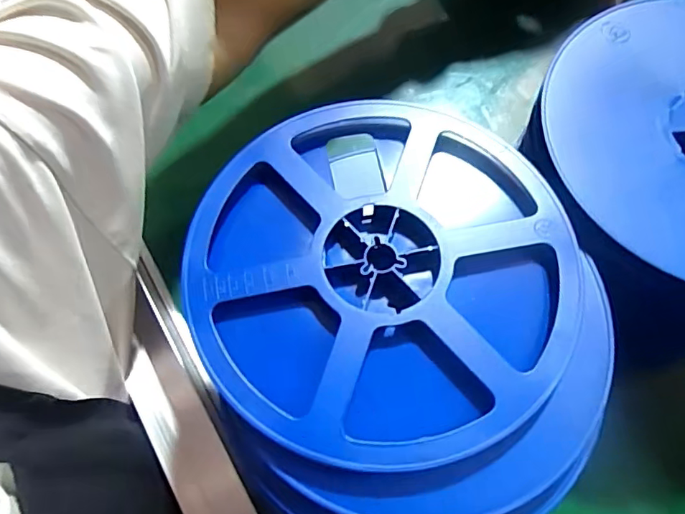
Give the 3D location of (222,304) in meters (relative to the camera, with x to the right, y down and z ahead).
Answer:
(-0.052, 0.020, 0.229)

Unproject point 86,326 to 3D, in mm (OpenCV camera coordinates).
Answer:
(-129, 35, 267)

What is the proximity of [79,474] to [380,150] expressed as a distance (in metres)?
0.217

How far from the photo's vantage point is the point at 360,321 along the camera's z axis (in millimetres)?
225

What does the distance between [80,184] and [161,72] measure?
0.067 m

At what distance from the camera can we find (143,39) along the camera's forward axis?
24.9 centimetres

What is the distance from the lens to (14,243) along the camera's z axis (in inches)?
8.83

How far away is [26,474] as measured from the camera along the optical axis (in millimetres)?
230

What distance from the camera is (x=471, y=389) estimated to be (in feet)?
0.700

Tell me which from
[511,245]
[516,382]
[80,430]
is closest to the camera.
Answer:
[516,382]

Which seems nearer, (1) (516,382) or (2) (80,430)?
(1) (516,382)

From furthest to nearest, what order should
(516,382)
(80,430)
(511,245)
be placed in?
(80,430)
(511,245)
(516,382)

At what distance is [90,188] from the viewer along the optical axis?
250 mm

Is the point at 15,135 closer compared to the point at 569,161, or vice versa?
the point at 15,135

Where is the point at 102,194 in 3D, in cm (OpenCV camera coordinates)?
(-11.6, -3.0, 25.5)

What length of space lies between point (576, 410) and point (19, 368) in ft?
0.767

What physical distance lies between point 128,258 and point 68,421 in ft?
0.280

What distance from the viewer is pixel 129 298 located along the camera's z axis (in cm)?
29.8

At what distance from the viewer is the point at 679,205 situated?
0.248 meters

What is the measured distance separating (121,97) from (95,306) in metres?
0.105

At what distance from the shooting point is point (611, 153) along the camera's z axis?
10.22 inches

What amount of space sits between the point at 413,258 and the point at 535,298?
0.192 ft

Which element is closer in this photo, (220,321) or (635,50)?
(220,321)
